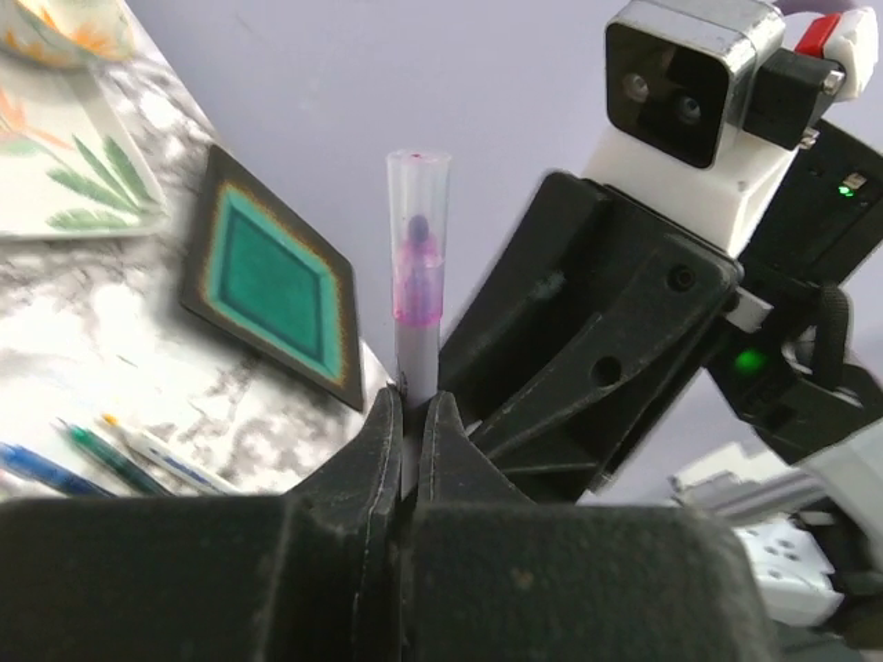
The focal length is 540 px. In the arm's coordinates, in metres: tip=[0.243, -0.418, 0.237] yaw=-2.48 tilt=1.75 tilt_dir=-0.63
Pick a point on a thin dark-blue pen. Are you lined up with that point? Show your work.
Thin dark-blue pen: pixel (20, 461)
Spot straight below the gripper: left of the picture
Gap right in the picture ~ -0.038 m (as if seen from straight overhead; perspective puts the point's pixel right of the landing spot)
Gap up in the picture ~ 0.067 m
Picture right, in the arm's axes = (cos(yaw), sin(yaw)) = (cos(-2.48), sin(-2.48)) = (-0.789, -0.614)
Picture up, in the arm's axes = (-sin(yaw), cos(yaw)) = (0.614, -0.789)
Move = gap right * picture right + gap up * picture up = -0.038 * (-0.789, -0.614) + 0.067 * (0.614, -0.789) = (0.071, -0.030) m
Goal = tip + move = (0.243, -0.418) + (0.071, -0.030) = (0.314, -0.448) m
Distance to move = sqrt(0.071**2 + (-0.030)**2) = 0.077 m
Lined up (within 0.02 m)? 0.077 >= 0.02, so no
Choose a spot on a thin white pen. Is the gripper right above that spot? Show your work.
Thin white pen: pixel (418, 337)
Spot straight below the gripper: left of the picture
Gap right in the picture ~ -0.025 m (as if seen from straight overhead; perspective puts the point's pixel right of the landing spot)
Gap up in the picture ~ -0.016 m
Picture right, in the arm's axes = (cos(yaw), sin(yaw)) = (cos(-2.48), sin(-2.48)) = (-0.789, -0.614)
Picture up, in the arm's axes = (-sin(yaw), cos(yaw)) = (0.614, -0.789)
Move = gap right * picture right + gap up * picture up = -0.025 * (-0.789, -0.614) + (-0.016) * (0.614, -0.789) = (0.010, 0.028) m
Goal = tip + move = (0.243, -0.418) + (0.010, 0.028) = (0.253, -0.390) m
Distance to move = sqrt(0.010**2 + 0.028**2) = 0.030 m
Lined up (within 0.02 m)? 0.030 >= 0.02, so no
